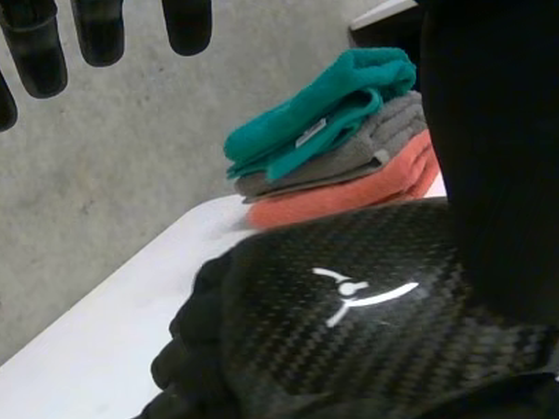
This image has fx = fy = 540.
| the cloth at column 313, row 124 end-to-end length | 24 cm. |
| the cloth at column 313, row 124 physical width | 7 cm. |
